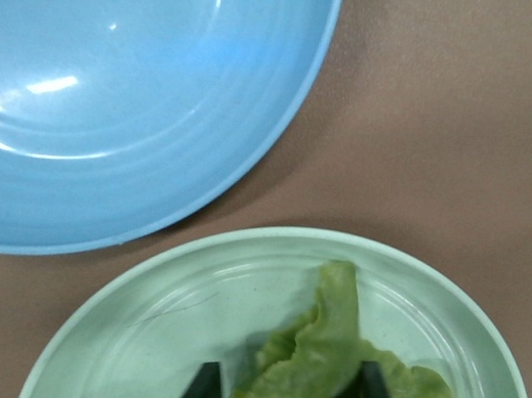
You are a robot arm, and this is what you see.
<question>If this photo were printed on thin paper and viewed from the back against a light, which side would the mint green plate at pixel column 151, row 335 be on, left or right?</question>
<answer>right</answer>
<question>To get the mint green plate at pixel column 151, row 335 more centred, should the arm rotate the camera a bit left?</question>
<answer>yes</answer>
